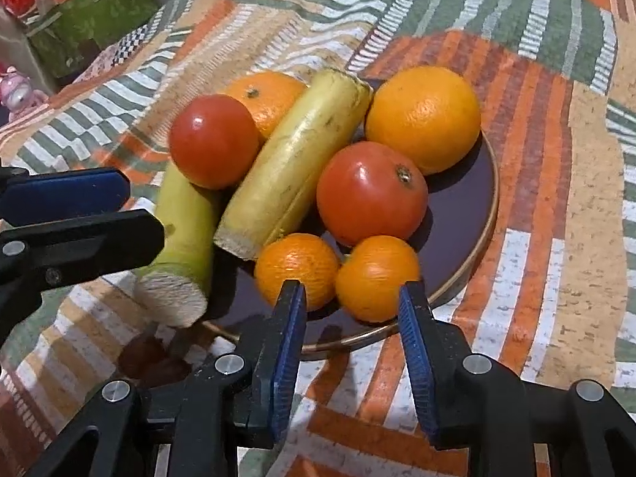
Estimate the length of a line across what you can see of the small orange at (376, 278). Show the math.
Actual span ≈ 3.4 cm
Edge pixels: (353, 315), (400, 240)
Apparent span = √((400 - 353)² + (315 - 240)²) = 89 px
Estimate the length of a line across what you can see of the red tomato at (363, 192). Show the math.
Actual span ≈ 4.8 cm
Edge pixels: (317, 198), (426, 185)
Apparent span = √((426 - 317)² + (198 - 185)²) = 110 px
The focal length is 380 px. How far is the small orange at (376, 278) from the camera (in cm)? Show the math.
Distance from the camera = focal length × actual span / apparent span = 380 × 3.4 / 89 = 14.5 cm
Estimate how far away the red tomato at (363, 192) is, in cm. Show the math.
Distance from the camera = focal length × actual span / apparent span = 380 × 4.8 / 110 = 16.6 cm
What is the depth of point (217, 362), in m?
0.076
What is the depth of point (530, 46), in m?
0.264
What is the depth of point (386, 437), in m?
0.125
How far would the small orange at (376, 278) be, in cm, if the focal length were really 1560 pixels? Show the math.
Distance from the camera = focal length × actual span / apparent span = 1560 × 3.4 / 89 = 59.6 cm
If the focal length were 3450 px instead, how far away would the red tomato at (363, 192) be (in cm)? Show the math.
Distance from the camera = focal length × actual span / apparent span = 3450 × 4.8 / 110 = 150.5 cm
